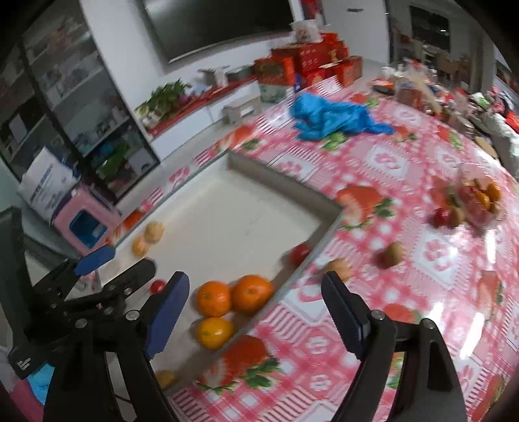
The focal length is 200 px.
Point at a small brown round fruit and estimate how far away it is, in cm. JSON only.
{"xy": [339, 266], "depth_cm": 17.7}
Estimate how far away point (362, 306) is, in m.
0.076
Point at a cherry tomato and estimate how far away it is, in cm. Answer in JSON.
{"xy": [300, 252], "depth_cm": 19.8}
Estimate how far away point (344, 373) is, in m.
0.134
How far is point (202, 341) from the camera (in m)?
0.152
